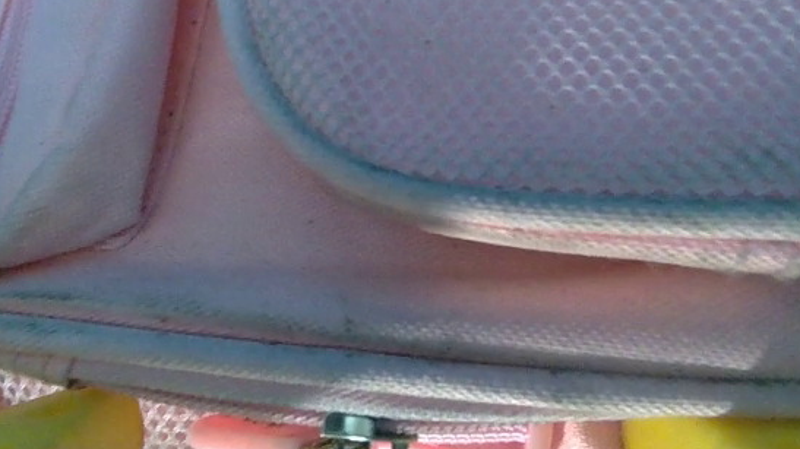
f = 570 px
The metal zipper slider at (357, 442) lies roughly 1.3 cm from the fingertips.
